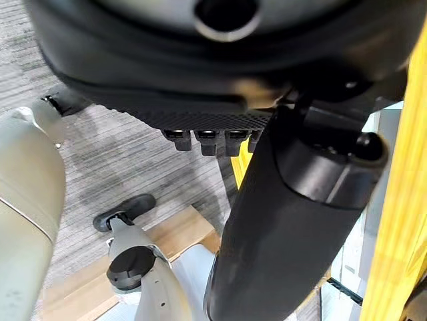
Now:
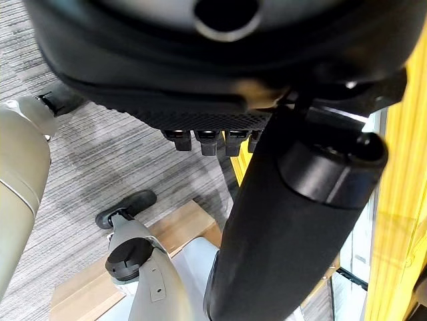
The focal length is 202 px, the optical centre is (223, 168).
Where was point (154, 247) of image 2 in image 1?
[156, 257]
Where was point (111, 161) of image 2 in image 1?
[113, 164]
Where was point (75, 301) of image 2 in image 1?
[68, 305]
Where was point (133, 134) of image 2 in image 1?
[137, 138]
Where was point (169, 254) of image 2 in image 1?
[169, 262]
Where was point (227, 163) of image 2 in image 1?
[228, 170]
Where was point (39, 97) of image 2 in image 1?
[46, 97]
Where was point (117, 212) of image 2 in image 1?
[116, 216]
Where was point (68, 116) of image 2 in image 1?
[73, 117]
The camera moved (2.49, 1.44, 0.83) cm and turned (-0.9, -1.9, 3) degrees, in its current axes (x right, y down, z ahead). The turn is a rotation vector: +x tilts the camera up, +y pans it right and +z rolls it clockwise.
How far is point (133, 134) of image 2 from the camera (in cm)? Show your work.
Match in image 1: (137, 138)
Lens distortion: small
Corrected for the turn = (137, 138) rotated by (0.9, 1.9, -3) degrees = (143, 140)
Parallax in x = 143 - 133 = 10 px
Pixels from centre = 143 - 223 = -80 px
Depth = (focal length * move right - pixels from centre * move ahead) / parallax = (202 * 2.49 - (-80) * 0.83) / 10 = (502.98 - (-66.4)) / 10 = 569.38 / 10 = 56.9 cm
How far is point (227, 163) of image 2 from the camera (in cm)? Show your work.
Match in image 1: (228, 170)
Lens distortion: small
Corrected for the turn = (228, 170) rotated by (0.9, 1.9, -3) degrees = (235, 166)
Parallax in x = 235 - 227 = 8 px, too small to triangulate
Estimated depth ~ 74.8 cm
